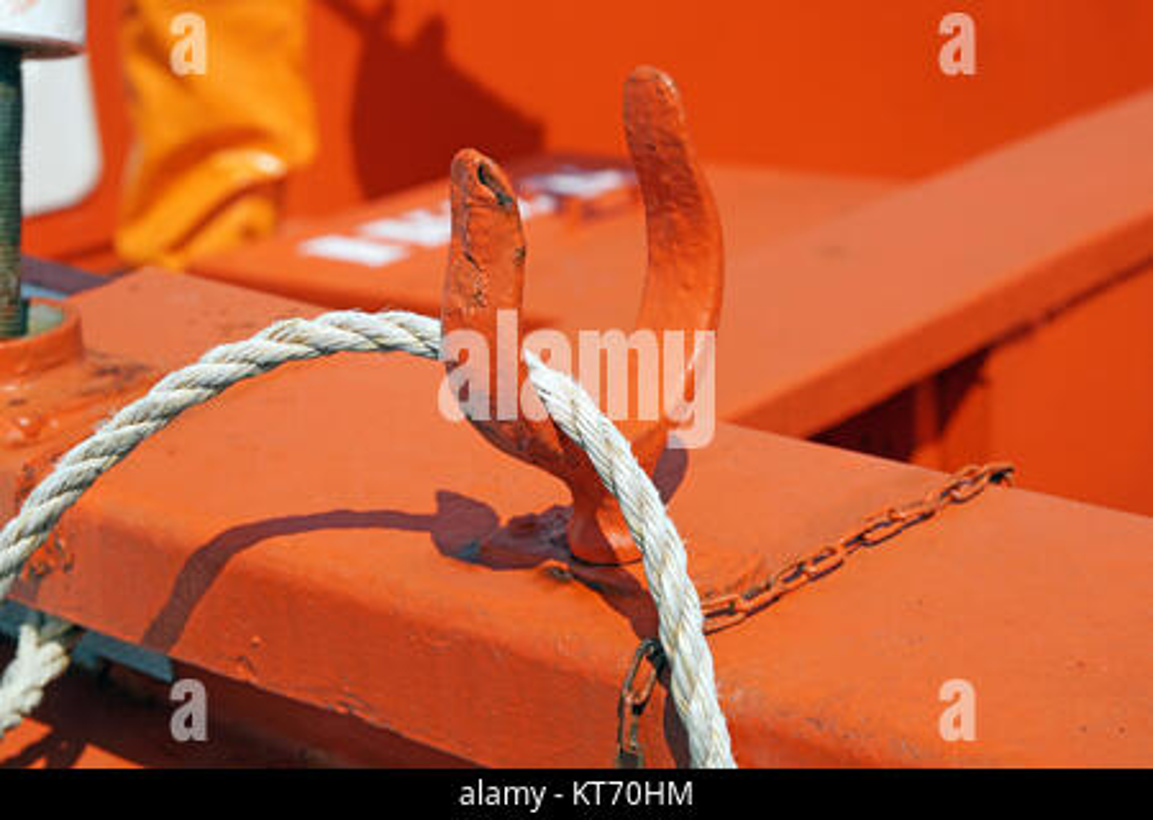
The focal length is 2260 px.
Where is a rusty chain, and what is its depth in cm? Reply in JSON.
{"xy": [793, 582], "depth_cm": 65.6}
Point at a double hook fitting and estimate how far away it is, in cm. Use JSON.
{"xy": [662, 298], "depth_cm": 67.2}
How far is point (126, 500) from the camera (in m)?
0.727
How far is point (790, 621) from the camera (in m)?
0.644
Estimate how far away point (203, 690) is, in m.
0.799
